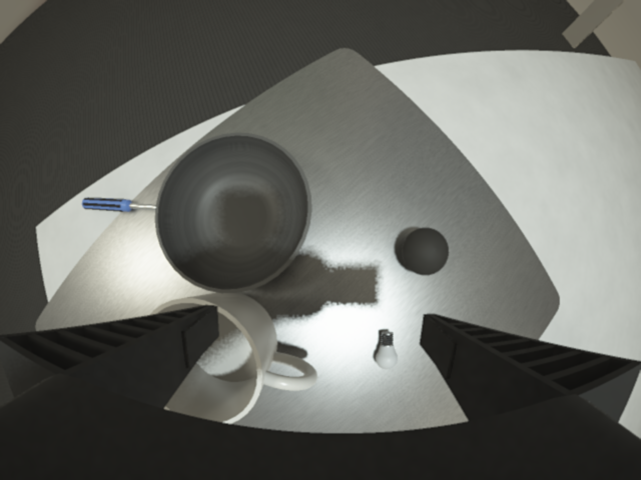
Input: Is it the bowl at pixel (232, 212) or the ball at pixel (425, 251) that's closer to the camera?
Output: the ball
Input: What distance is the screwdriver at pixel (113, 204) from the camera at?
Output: 9.3 inches
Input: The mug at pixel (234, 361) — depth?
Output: 9.2 inches
